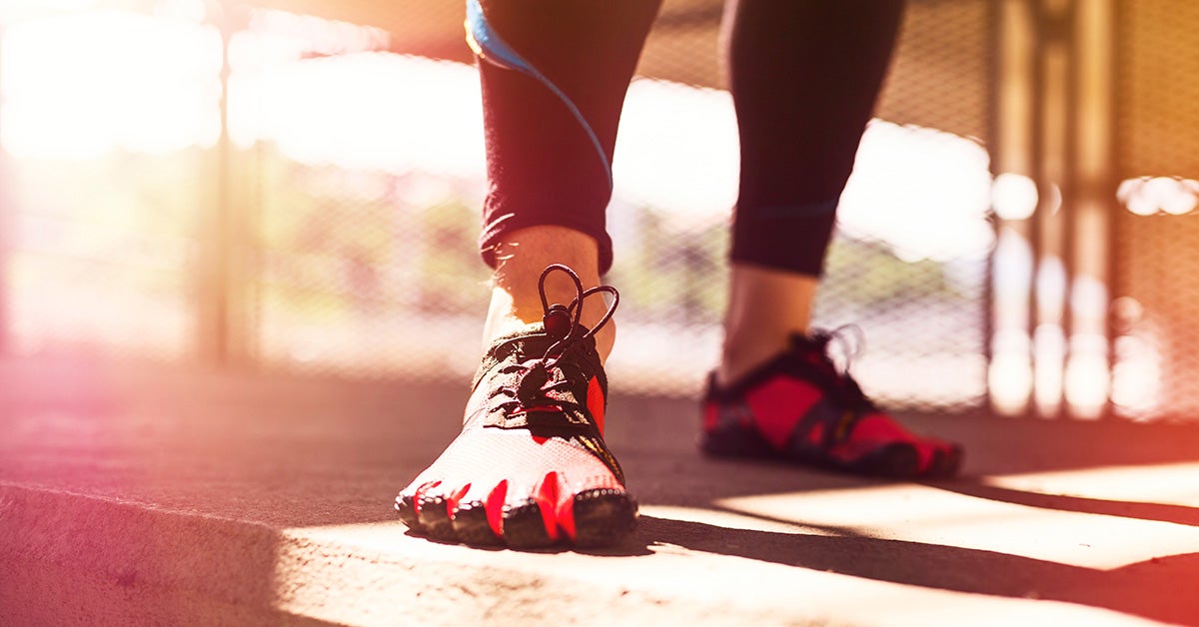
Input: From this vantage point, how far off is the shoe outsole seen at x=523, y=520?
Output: around 62.8 centimetres
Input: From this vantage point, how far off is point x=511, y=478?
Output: around 65.1 centimetres
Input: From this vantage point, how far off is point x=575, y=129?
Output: around 74.8 centimetres
